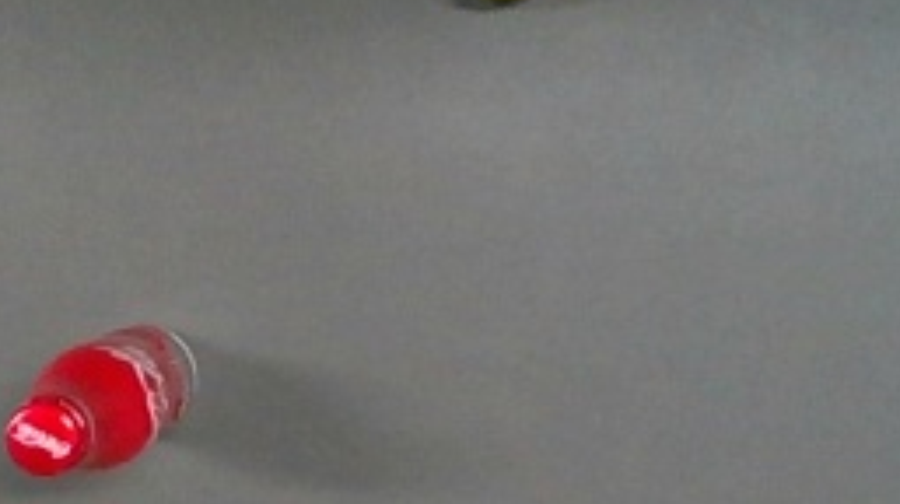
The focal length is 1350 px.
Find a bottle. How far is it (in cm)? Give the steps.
Position in the image: (96, 407)
Edge pixels: (72, 347), (128, 460)
Apparent size = √((128 − 72)² + (460 − 347)²) = 126 px
True size ≈ 5.1 cm
Depth = focal length × true size ÷ apparent size = 1350 × 5.1 ÷ 126 = 54.6 cm
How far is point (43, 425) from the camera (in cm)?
47.5
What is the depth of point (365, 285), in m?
0.641
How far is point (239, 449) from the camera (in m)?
0.656
